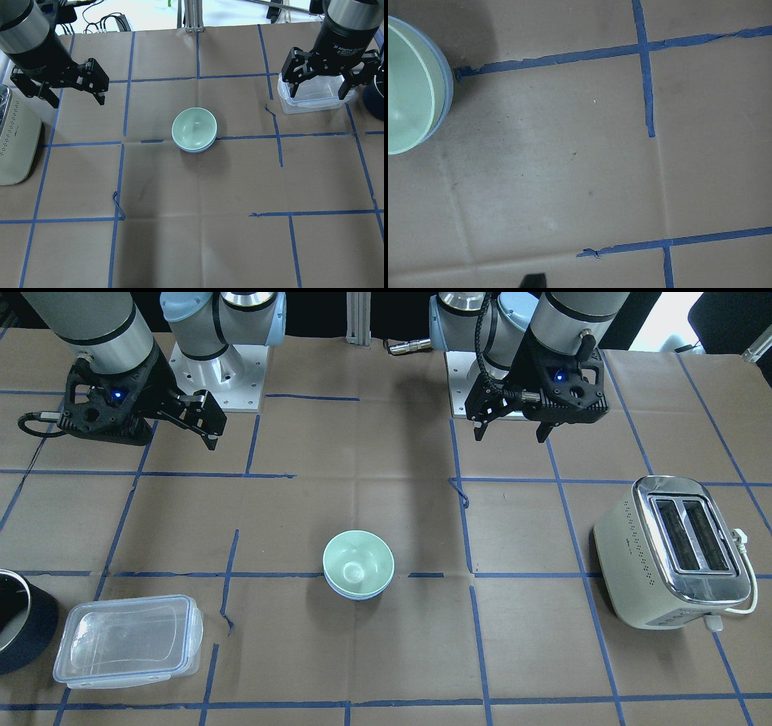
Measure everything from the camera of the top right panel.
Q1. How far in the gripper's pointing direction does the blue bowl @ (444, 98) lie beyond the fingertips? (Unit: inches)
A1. 9.2 in ahead.

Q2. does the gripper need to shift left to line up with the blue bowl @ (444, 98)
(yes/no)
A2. yes

